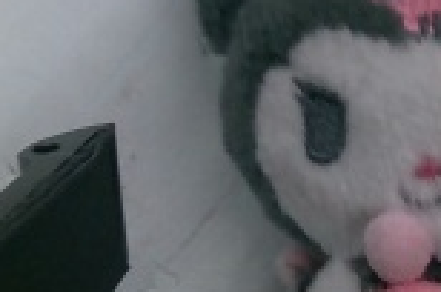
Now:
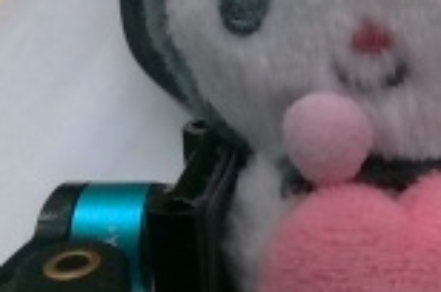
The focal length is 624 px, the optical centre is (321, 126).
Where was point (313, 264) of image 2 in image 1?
moved
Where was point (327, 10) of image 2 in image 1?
moved
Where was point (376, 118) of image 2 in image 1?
moved
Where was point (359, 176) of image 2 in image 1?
moved
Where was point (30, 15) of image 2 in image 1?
out of view
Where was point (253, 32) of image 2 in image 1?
moved
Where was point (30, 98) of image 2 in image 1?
out of view
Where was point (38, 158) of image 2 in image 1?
out of view
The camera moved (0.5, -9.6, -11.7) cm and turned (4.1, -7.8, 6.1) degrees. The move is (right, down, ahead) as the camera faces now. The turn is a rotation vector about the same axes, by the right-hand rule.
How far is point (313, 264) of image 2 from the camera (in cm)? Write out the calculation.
In image 1: it moved, so can't triangulate
Estimated depth ~ 6.2 cm
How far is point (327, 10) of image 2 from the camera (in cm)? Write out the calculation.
In image 1: it moved, so can't triangulate
Estimated depth ~ 6.3 cm
